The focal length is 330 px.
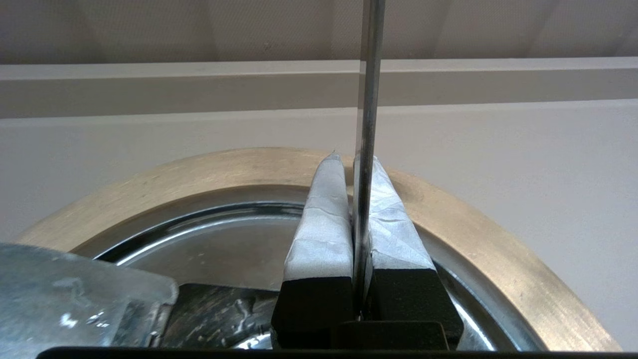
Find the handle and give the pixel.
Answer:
[368,100]

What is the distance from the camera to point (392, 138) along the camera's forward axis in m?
0.229

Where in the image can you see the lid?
(214,249)

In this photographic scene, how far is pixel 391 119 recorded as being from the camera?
0.238 m
